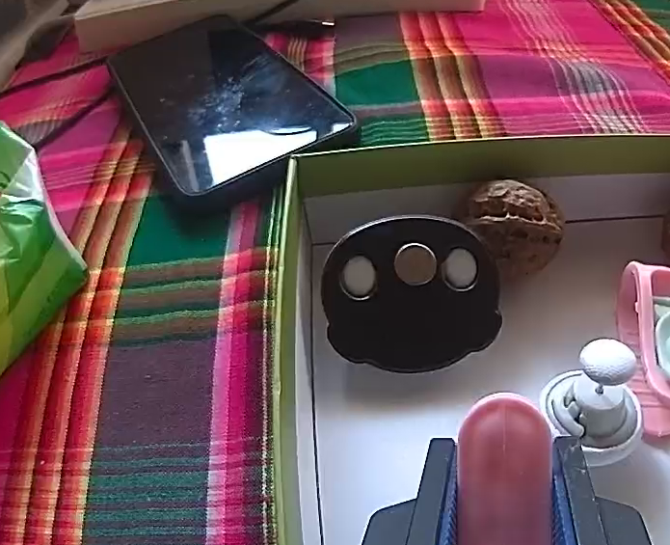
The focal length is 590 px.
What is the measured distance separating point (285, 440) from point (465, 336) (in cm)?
5.8

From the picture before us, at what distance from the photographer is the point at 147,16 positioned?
1.060 feet

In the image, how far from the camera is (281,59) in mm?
266

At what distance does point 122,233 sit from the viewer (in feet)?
0.691

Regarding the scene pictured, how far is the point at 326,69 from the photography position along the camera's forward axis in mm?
275

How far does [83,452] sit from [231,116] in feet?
0.468

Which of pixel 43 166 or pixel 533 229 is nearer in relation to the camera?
pixel 533 229

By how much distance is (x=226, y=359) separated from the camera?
0.167 meters

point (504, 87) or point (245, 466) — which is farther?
point (504, 87)

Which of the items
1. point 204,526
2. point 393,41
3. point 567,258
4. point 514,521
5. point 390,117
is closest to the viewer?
point 514,521

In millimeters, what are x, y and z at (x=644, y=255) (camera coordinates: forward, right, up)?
(170, 97, 6)

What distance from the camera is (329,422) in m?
0.146

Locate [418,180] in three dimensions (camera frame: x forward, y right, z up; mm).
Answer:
(171, 24, 27)

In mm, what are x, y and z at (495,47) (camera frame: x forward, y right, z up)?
(275, 75, 114)

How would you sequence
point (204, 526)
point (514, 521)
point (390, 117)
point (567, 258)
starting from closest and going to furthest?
point (514, 521)
point (204, 526)
point (567, 258)
point (390, 117)

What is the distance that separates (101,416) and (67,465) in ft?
0.058

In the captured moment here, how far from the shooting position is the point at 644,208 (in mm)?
178

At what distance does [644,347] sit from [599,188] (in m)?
0.064

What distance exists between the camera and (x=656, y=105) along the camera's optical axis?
0.230 metres

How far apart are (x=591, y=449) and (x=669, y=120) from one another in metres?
0.176

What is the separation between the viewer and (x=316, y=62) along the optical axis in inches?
11.09

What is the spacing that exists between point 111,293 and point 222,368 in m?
0.055
